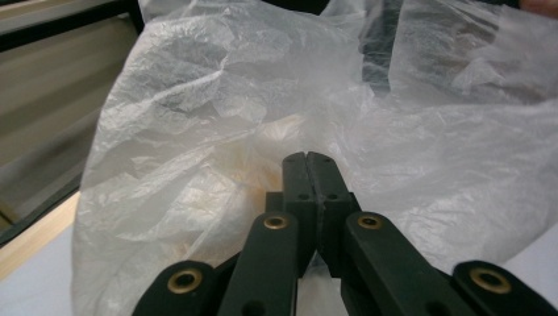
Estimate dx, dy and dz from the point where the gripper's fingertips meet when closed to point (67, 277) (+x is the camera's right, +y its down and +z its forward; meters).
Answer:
(-0.224, 0.113, 0.174)

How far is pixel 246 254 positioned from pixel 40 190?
5.827 feet

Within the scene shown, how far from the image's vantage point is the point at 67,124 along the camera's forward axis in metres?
1.426

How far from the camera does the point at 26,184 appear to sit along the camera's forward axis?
4.673 feet

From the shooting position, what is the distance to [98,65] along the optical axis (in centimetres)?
151.0

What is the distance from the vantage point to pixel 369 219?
74mm

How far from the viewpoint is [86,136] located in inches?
68.26

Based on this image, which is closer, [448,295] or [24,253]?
[448,295]

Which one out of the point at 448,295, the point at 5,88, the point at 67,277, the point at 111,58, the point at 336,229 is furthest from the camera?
the point at 111,58

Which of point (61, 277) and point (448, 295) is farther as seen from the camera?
point (61, 277)

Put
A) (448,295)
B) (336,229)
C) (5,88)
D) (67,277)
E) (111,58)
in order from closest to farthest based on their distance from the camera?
(448,295) < (336,229) < (67,277) < (5,88) < (111,58)

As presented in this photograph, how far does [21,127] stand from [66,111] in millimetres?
201

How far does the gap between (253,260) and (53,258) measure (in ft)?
1.148

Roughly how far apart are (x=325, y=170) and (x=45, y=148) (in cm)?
207.9

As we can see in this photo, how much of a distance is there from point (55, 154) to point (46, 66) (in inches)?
21.54

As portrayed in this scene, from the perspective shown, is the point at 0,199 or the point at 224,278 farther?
the point at 0,199

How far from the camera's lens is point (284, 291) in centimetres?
5.2

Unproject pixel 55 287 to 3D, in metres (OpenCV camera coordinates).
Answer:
(-0.220, 0.127, 0.279)

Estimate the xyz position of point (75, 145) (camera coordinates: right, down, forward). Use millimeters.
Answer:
(-1193, -75, 1662)

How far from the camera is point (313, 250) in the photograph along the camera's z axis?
84mm

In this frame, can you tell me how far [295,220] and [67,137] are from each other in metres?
2.099

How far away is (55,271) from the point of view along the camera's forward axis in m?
0.292

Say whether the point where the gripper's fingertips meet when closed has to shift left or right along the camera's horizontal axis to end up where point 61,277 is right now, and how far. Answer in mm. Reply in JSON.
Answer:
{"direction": "left", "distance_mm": 231}

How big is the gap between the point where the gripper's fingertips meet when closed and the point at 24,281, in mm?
338

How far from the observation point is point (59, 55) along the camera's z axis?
1330 mm

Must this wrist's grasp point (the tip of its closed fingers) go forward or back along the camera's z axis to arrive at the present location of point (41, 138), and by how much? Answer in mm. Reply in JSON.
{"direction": "forward", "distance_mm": 1213}

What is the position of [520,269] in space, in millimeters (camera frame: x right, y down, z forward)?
(225, 104, 265)
